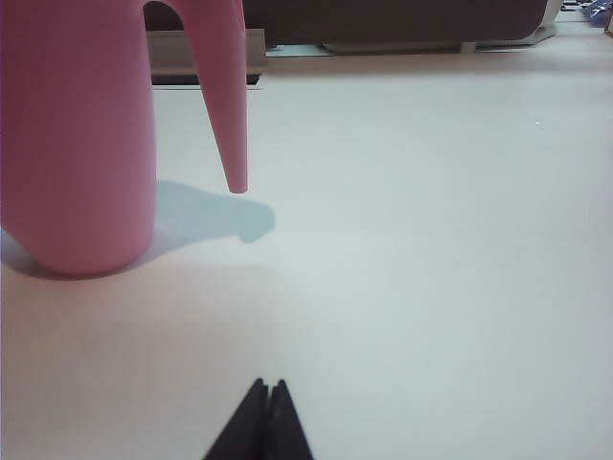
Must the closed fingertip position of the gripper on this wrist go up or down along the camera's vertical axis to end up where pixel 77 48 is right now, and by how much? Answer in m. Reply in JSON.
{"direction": "up", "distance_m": 0.125}

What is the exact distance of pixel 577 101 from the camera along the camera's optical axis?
1.779 ft

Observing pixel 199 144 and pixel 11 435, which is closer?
pixel 11 435

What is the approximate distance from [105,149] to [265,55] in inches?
20.73

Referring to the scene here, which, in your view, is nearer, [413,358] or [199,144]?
[413,358]

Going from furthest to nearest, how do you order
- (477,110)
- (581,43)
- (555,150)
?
(581,43), (477,110), (555,150)

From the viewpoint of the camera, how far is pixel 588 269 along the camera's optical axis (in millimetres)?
300

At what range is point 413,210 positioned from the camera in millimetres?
366

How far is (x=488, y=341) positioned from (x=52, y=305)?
281 millimetres

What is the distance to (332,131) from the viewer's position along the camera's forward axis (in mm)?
503

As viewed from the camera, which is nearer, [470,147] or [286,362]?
[286,362]

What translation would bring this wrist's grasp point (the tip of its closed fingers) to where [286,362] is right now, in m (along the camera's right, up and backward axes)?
(-0.005, -0.039, -0.153)

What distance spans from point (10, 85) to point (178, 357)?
0.166 metres

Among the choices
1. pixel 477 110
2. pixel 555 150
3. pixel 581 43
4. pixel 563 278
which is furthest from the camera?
pixel 581 43

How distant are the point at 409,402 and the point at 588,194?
0.875 ft

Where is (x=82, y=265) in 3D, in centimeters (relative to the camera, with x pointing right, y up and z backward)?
(-15.9, -2.6, -30.3)

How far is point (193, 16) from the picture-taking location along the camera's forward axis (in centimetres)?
22.9

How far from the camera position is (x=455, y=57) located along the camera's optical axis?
0.709 meters

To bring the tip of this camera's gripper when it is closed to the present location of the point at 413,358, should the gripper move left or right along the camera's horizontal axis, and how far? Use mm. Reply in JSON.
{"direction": "right", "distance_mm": 66}

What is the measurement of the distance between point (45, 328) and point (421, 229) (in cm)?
27.2

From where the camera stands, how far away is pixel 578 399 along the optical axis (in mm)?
223

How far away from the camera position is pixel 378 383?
0.235 meters

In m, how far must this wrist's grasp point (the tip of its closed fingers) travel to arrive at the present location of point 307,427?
0.136

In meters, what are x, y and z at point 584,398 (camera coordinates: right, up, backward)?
(0.140, -0.087, -0.223)

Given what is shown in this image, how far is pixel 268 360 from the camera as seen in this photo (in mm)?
250

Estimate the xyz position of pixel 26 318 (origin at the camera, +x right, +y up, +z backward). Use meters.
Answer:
(-0.187, -0.059, -0.286)

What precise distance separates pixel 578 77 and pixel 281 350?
60.3cm
